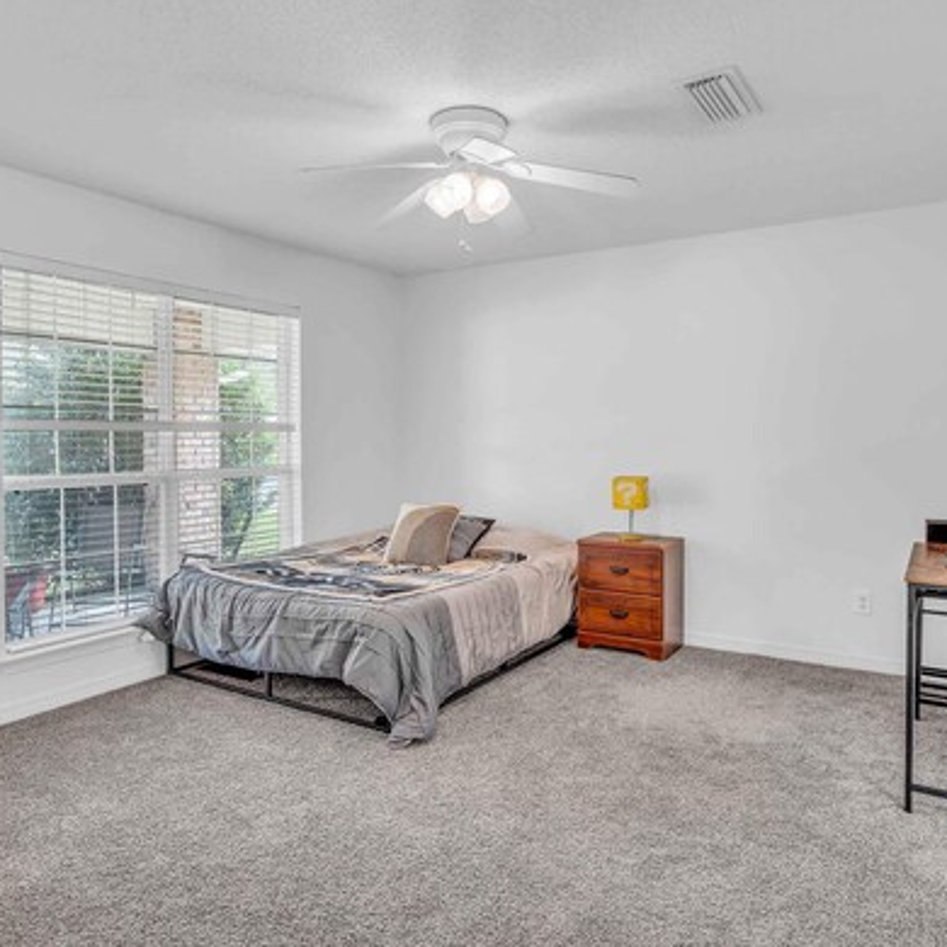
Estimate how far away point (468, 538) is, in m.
4.895
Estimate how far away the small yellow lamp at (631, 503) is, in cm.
472.3
